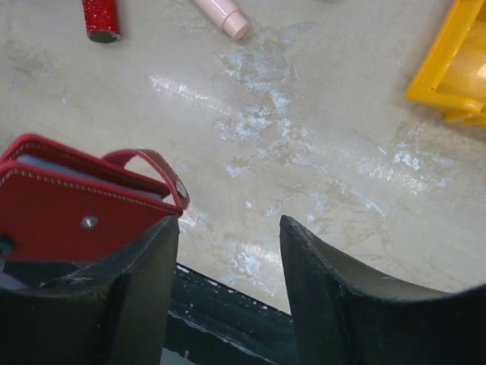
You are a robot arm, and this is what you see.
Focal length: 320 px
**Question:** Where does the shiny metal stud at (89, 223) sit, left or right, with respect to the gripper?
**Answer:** The shiny metal stud at (89, 223) lies to the gripper's left.

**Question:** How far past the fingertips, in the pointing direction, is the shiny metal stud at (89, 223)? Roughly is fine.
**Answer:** For the fingertips to be even with the shiny metal stud at (89, 223), the arm must advance 1cm.

